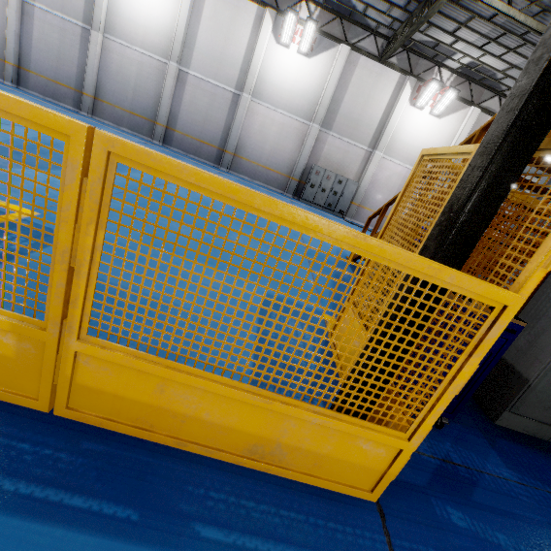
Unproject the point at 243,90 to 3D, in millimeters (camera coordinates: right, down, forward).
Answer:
(-1734, -9873, 16992)

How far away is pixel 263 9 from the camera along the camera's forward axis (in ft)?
52.5

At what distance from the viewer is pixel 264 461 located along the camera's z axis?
1819 mm

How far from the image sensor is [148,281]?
3390mm

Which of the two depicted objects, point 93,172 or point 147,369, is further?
point 147,369

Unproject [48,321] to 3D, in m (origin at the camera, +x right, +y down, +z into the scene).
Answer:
(-1.08, 0.22, 1.49)

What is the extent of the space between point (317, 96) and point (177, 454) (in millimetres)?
19073

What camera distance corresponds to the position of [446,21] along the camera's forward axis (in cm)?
1325

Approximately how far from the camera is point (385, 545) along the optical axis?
167 cm

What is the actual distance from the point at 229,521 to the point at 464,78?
71.8 ft

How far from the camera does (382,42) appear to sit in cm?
1640

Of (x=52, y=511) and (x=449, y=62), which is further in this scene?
(x=449, y=62)

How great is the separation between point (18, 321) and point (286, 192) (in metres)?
18.1

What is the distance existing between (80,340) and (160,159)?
984 mm

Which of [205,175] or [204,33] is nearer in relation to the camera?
[205,175]

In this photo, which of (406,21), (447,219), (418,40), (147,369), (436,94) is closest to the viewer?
(147,369)

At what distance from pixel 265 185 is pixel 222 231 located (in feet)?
43.6

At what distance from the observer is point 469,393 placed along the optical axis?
106 inches

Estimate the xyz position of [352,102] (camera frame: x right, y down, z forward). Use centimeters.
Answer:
(424, -946, 1730)

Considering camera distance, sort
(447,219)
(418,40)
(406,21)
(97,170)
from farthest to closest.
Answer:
(418,40)
(406,21)
(447,219)
(97,170)

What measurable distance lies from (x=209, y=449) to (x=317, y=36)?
782 inches

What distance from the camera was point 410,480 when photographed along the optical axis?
2.16 m

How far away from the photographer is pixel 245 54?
16638 millimetres
